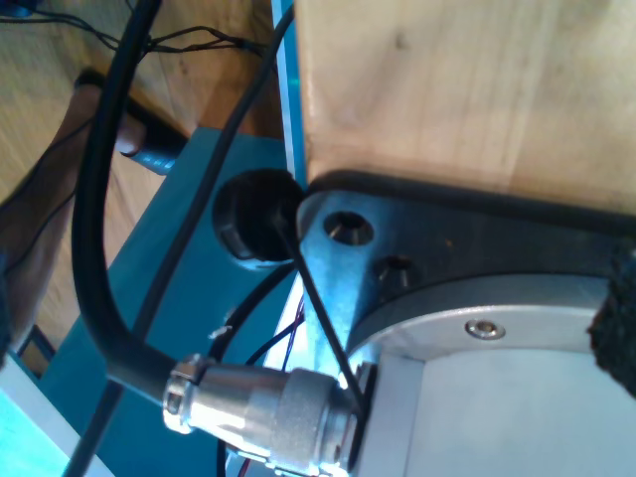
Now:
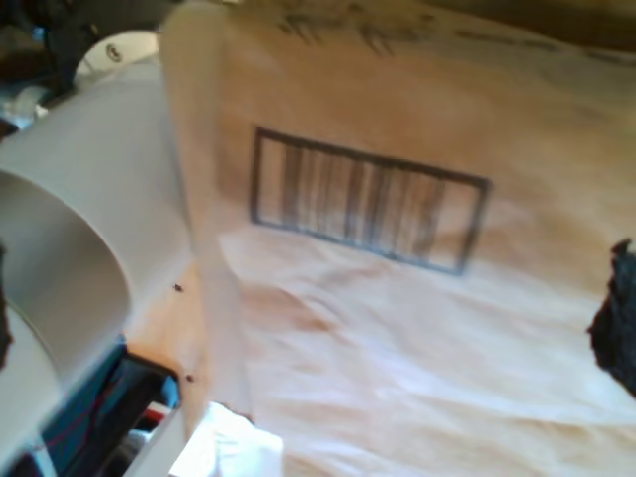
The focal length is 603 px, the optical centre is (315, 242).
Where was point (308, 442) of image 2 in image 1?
out of view
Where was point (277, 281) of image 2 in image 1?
out of view
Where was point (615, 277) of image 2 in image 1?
on the gripper
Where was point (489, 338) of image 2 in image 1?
out of view
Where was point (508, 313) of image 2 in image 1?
out of view
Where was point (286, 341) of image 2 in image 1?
out of view
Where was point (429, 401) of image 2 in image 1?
out of view
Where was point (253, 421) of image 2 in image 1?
out of view
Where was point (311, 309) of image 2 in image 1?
out of view
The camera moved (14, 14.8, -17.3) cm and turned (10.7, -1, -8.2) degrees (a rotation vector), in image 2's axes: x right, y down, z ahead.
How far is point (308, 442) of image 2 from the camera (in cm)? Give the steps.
Same point in image 1: out of view, so can't triangulate
Depth: about 34.2 cm
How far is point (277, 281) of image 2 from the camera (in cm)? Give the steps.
Same point in image 1: out of view, so can't triangulate
Depth: about 25.1 cm
